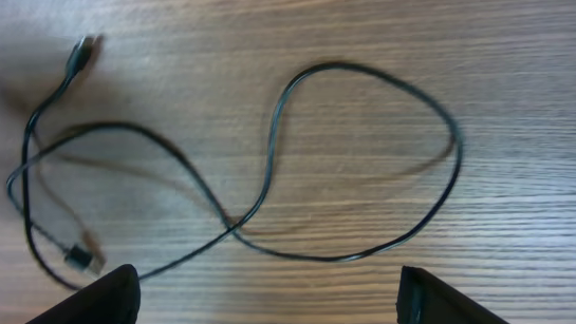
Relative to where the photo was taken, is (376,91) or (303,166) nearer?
(376,91)

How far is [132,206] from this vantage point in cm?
23.8

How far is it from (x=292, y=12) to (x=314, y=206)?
0.119 metres

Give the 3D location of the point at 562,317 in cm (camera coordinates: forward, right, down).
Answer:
(25.2, 19.5, 11.0)

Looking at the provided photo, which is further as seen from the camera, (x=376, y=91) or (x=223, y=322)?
(x=223, y=322)

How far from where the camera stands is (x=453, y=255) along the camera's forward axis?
0.774 feet

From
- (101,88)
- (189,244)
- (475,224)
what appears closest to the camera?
(101,88)

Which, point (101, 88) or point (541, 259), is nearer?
point (101, 88)

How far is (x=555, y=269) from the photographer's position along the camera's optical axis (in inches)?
9.22

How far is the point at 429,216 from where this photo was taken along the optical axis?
210 millimetres

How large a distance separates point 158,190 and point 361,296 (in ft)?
0.547

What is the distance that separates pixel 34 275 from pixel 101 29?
0.730ft

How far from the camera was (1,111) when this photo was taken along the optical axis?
21.2 cm

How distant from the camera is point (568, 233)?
0.727ft

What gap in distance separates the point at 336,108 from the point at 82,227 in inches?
8.09

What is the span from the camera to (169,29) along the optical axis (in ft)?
0.601

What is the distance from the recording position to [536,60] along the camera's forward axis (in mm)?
178

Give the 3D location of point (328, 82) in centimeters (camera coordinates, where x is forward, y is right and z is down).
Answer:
(19.0, 2.2, -4.4)

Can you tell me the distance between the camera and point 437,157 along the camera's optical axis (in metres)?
0.205

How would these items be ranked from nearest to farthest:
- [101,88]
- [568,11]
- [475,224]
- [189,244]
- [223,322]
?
[568,11]
[101,88]
[475,224]
[189,244]
[223,322]

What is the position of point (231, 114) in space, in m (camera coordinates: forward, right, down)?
(0.203, -0.033, -0.028)

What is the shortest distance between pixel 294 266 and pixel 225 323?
8.8cm

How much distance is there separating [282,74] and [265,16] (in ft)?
0.103
